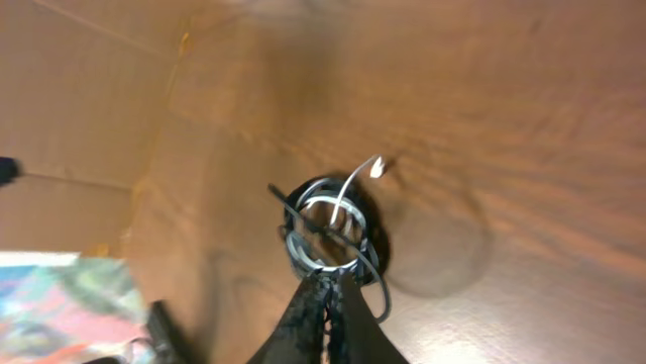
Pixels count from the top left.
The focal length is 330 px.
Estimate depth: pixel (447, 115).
around 31.5 cm
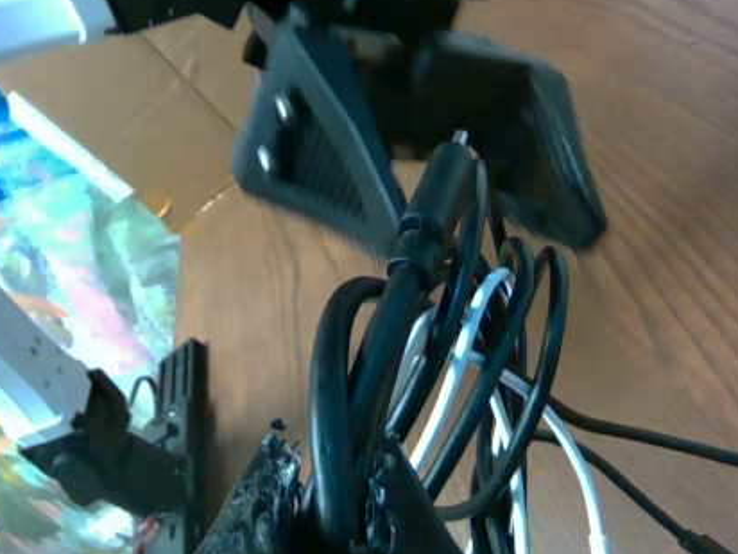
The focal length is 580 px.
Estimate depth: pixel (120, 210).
around 97.1 cm
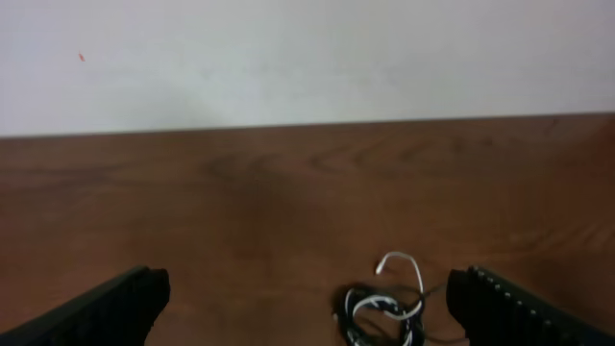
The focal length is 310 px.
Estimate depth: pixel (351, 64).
around 57.7 cm
